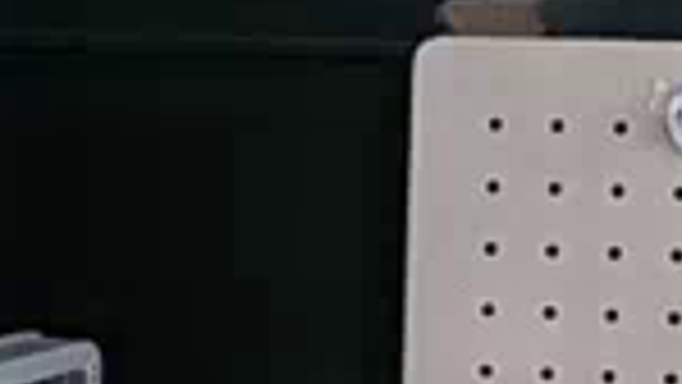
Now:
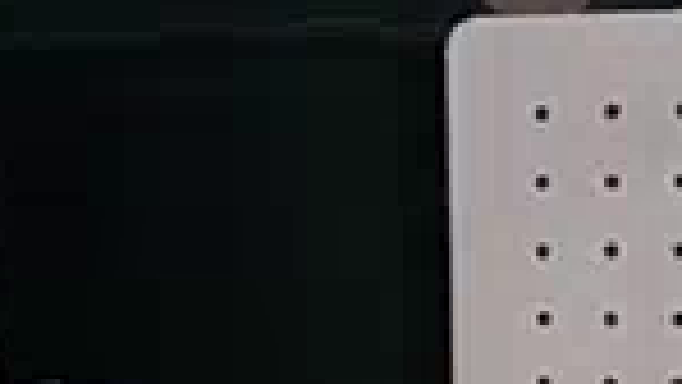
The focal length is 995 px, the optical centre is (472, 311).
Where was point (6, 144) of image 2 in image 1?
[2, 131]
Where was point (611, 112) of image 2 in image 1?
[556, 126]
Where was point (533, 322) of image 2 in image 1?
[478, 313]
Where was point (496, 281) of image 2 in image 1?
[446, 274]
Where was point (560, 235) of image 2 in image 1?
[507, 235]
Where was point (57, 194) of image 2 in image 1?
[45, 184]
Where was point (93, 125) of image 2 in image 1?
[85, 123]
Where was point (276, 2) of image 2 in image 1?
[263, 20]
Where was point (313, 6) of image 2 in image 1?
[296, 26]
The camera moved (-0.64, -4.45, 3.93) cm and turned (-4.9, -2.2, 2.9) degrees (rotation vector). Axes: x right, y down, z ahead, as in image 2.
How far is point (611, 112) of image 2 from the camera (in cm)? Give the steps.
Same point in image 1: (556, 126)
Lens distortion: small
Without the rotation = (556, 126) rotated by (4.9, 2.2, -2.9) degrees = (585, 30)
Shift in y = 30 − 112 = -82 px
Pixels from centre = 30 − 311 = -281 px
Depth = (focal length × move down − pixels from centre × move ahead) / shift = (995 × (-4.45) − (-281) × 3.93) / (-82) = (-4427.75 − (-1104.33)) / (-82) = -3323.42 / (-82) = 40.5 cm
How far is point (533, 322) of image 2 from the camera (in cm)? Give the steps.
Same point in image 1: (478, 313)
Lens distortion: small
Without the rotation = (478, 313) rotated by (4.9, 2.2, -2.9) degrees = (514, 226)
Shift in y = 226 − 322 = -96 px
Pixels from centre = 226 − 311 = -85 px
Depth = (focal length × move down − pixels from centre × move ahead) / shift = (995 × (-4.45) − (-85) × 3.93) / (-96) = (-4427.75 − (-334.05)) / (-96) = -4093.7 / (-96) = 42.6 cm
